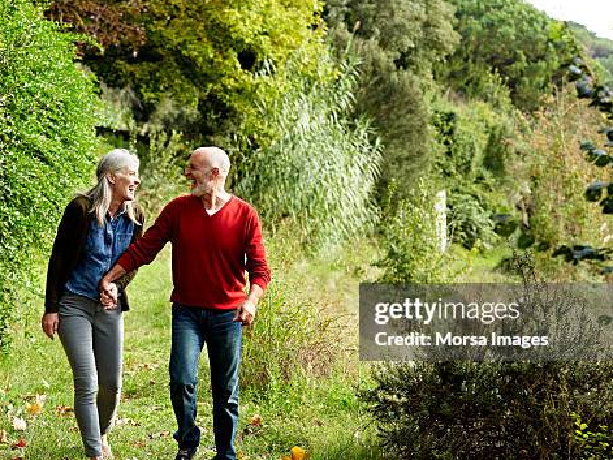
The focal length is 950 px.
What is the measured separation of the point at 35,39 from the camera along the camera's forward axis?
6535mm

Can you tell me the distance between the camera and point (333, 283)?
11.1m

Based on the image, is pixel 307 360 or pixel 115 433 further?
pixel 307 360

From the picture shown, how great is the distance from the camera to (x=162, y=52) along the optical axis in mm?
15154

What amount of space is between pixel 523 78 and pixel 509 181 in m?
12.4

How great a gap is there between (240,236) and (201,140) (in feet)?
38.4

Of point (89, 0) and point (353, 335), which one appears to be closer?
point (353, 335)

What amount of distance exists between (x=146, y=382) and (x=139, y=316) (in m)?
2.30

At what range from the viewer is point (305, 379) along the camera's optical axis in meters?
6.80

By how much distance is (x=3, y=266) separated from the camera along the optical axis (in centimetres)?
633

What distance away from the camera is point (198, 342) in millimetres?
5007

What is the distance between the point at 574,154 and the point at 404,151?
13.5 ft

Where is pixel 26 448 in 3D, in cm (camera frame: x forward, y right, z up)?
(525, -156, -122)

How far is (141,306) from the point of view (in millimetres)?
9723

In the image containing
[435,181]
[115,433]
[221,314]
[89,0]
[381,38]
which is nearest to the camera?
[221,314]

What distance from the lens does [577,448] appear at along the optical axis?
4558mm

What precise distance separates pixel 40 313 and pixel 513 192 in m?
14.7

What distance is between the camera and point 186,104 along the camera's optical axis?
640 inches

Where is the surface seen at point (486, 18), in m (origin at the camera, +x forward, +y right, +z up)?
(35.70, 6.74, 7.91)

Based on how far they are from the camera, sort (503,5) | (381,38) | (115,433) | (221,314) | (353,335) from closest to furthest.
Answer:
1. (221,314)
2. (115,433)
3. (353,335)
4. (381,38)
5. (503,5)

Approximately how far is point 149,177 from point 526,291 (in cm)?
975

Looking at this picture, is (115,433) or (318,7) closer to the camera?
(115,433)

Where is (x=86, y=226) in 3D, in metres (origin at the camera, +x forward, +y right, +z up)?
(4.92, -1.15, 0.02)
